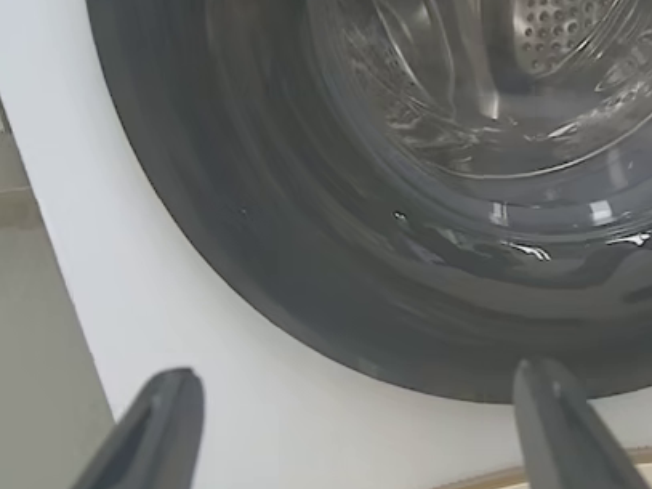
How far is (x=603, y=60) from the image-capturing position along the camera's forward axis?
17.91 inches

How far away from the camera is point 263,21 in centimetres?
36.0

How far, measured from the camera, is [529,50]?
448mm

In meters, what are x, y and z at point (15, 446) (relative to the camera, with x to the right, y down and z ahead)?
(-0.298, 0.194, 0.781)

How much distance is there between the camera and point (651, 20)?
0.45 m

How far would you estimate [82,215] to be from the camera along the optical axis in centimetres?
40.4

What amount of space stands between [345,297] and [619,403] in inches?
9.32

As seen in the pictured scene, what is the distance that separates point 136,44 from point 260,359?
0.20m

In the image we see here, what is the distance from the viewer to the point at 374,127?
421 mm

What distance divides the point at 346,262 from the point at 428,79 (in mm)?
117

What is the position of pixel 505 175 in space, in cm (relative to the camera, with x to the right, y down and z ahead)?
(10.6, -4.1, 46.7)

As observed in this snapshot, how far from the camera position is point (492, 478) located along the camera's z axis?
540 millimetres

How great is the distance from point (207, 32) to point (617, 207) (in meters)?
0.27

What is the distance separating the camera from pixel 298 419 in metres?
0.50

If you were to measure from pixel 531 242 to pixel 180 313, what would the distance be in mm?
200

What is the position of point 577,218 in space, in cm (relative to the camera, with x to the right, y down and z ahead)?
(14.9, -1.5, 46.4)

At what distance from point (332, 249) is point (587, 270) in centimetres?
14.8

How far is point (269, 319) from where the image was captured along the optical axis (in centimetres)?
45.5
